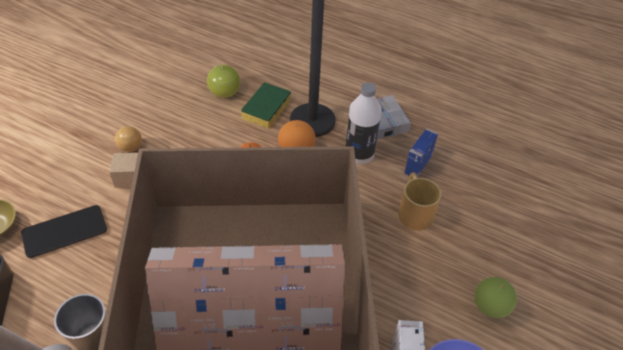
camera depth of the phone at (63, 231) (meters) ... 1.2
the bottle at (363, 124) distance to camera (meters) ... 1.2
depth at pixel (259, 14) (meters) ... 1.7
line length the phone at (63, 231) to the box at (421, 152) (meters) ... 0.7
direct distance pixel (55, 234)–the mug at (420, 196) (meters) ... 0.7
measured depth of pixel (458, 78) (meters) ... 1.5
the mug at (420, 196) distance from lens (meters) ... 1.2
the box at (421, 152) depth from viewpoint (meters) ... 1.2
